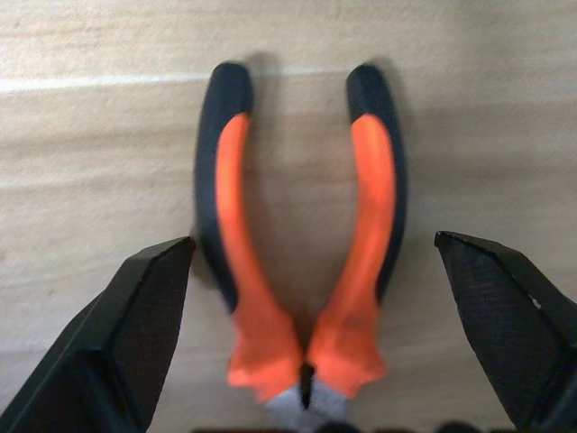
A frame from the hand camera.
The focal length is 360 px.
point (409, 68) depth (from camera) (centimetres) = 10.6
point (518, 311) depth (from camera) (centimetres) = 6.9
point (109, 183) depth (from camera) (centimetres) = 10.2
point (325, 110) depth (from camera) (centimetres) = 10.6
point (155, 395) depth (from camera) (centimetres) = 7.3
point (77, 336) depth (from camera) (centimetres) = 6.0
